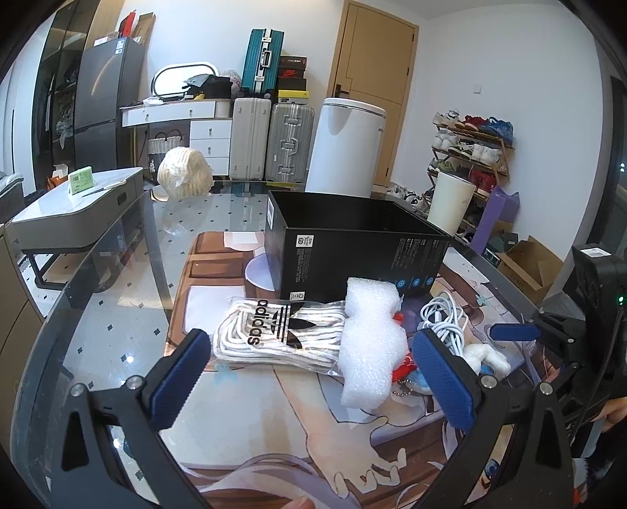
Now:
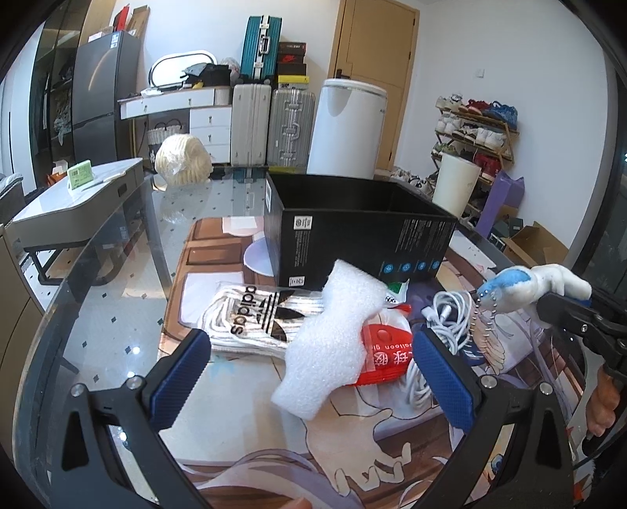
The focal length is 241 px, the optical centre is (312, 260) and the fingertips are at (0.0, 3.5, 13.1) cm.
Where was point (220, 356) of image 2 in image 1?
[224, 365]
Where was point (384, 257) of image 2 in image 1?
[381, 274]
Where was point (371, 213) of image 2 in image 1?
[369, 232]
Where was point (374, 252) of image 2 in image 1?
[371, 269]
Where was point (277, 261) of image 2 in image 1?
[279, 277]
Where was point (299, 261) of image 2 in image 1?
[300, 277]
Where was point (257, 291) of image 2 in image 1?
[268, 304]
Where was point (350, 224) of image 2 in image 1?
[349, 244]
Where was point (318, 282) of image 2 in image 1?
[319, 296]
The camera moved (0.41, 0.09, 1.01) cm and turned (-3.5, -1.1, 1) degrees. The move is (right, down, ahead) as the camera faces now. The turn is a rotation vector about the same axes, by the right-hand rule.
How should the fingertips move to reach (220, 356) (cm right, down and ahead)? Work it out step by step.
Same point in image 1: (224, 365)
Lens distortion: noticeable, but triangulation still works here
Corrected for the turn = (224, 365) rotated by (3.5, 1.1, -1) degrees = (233, 349)
Disparity in x = 233 - 220 = 13 px
Pixels from centre = 233 - 312 = -79 px
Depth = (focal length × move right - pixels from centre × move ahead) / disparity = (241 × 0.41 - (-79) × 1.01) / 13 = (98.81 - (-79.79)) / 13 = 178.6 / 13 = 13.7 cm
Right of the camera ≈ -5.9 cm
Down from the camera ≈ 6.2 cm
From the fingertips = (right, down, depth) - fingertips = (-5.9, 6.2, 13.7) - (0.0, 3.5, 13.1) = (-5.9, 2.7, 0.6) cm
Between the fingers? no
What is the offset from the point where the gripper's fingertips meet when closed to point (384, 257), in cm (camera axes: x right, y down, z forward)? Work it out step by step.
Same point in image 1: (381, 274)
Lens distortion: small
Corrected for the turn = (381, 274) rotated by (3.5, 1.1, -1) degrees = (386, 258)
Disparity in x = 386 - 384 = 2 px, too small to triangulate
Estimated depth ≈ 19.8 cm
Right of the camera ≈ 6.1 cm
Down from the camera ≈ -0.2 cm
From the fingertips = (right, down, depth) - fingertips = (6.1, -0.2, 19.8) - (0.0, 3.5, 13.1) = (6.1, -3.7, 6.7) cm
Between the fingers? no
